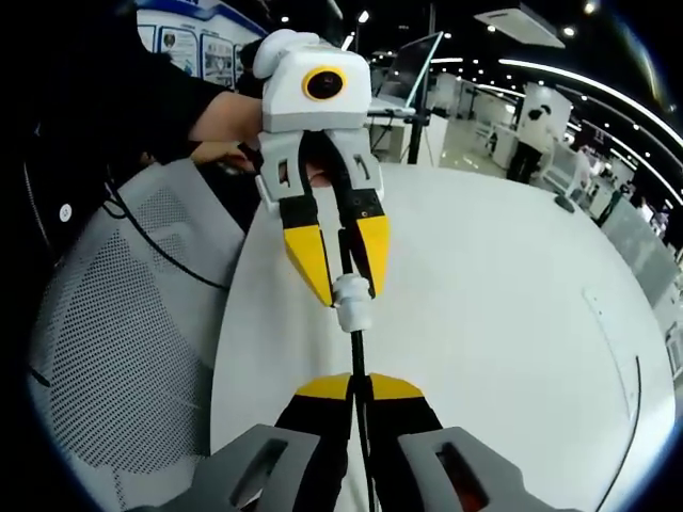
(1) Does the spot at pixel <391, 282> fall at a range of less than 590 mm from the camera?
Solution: Yes
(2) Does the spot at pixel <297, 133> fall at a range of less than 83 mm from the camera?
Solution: No
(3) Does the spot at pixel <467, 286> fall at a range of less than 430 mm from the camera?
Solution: Yes
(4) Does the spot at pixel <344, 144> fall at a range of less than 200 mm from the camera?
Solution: Yes
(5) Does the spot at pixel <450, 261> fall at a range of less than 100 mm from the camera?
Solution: No
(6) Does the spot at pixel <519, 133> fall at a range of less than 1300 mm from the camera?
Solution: No
